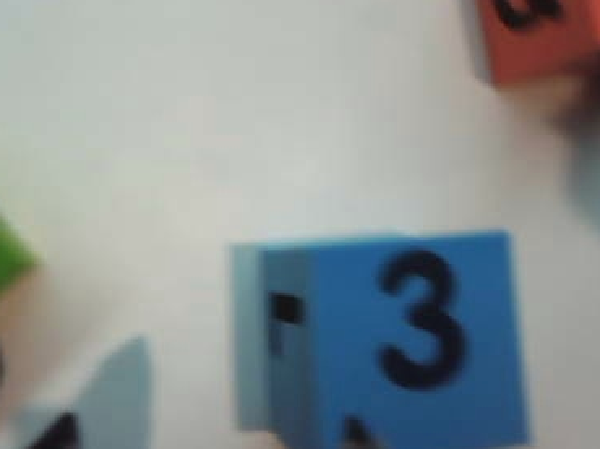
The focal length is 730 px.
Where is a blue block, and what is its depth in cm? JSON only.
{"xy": [391, 329], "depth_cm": 16.4}
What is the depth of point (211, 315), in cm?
20.3
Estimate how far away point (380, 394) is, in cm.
16.1
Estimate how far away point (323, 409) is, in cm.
15.7
